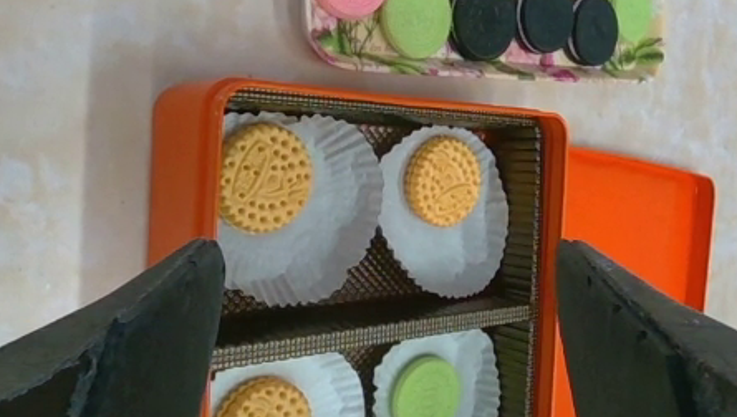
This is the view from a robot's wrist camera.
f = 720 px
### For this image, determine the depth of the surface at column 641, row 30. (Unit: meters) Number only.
0.49

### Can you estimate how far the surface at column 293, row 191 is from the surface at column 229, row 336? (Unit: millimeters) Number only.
72

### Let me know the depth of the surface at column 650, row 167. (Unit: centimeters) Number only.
51

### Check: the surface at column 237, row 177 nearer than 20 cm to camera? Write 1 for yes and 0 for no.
0

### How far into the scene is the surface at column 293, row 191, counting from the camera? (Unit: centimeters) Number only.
33

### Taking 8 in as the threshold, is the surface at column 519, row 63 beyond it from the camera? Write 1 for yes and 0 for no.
1

